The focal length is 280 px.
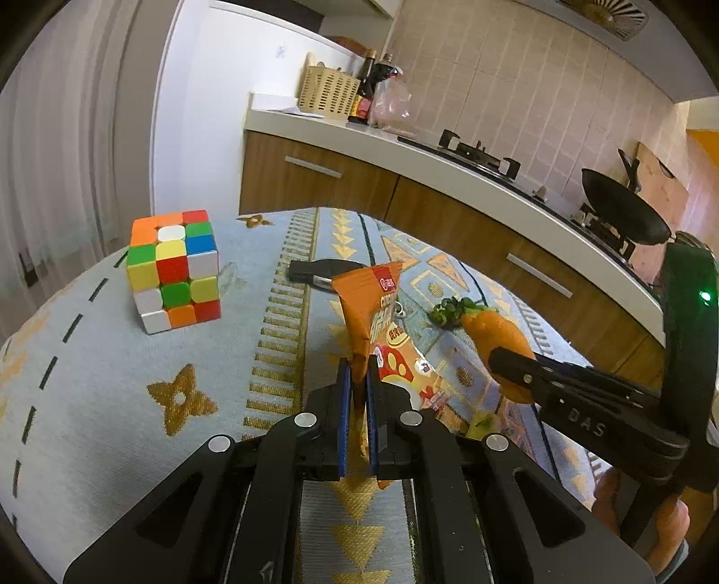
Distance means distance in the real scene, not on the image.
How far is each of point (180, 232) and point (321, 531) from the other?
17.8 cm

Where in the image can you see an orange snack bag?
(378,315)

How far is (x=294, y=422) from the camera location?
0.071m

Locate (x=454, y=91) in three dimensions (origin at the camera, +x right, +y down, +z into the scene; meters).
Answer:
(0.336, -0.733, 0.737)

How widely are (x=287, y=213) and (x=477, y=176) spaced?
0.297 metres

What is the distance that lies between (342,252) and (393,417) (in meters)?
0.210

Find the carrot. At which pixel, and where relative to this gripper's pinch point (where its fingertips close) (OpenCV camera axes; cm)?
(494, 333), offset (9.5, -1.0, 4.6)

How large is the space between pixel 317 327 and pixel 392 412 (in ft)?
0.398

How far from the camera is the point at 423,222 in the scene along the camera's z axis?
1.531 feet

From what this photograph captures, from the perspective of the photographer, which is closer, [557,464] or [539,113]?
[557,464]

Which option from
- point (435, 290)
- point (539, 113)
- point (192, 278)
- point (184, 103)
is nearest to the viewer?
point (192, 278)

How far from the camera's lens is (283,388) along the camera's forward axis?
14.9 centimetres

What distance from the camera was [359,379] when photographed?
10.4cm

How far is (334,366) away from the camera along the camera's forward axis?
0.564 feet

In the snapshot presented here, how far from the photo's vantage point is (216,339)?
0.513ft

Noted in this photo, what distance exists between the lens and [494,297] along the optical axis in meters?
0.298

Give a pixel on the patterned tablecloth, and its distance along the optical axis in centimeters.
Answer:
[135,404], 10.4 centimeters

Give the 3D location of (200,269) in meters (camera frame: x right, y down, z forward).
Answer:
(-0.089, -0.016, 0.136)

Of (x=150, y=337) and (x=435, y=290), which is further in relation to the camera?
(x=435, y=290)

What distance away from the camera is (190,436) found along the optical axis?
0.107 meters
